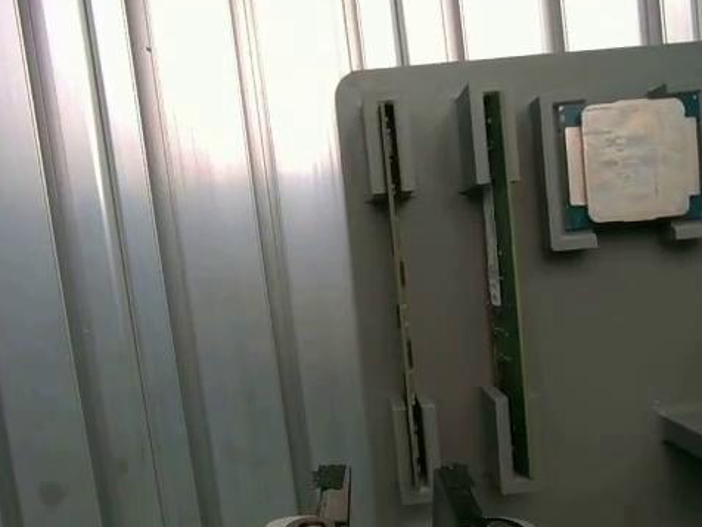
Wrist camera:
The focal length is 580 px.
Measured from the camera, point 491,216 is 212 mm away.
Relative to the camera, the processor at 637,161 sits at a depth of 210 mm.
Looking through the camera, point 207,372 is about 233 mm away.
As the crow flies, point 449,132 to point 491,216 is 37 mm.
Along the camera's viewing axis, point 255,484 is 233 mm out.
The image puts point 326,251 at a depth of 233 mm.
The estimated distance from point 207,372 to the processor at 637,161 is 183 mm.
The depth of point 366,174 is 224 mm.
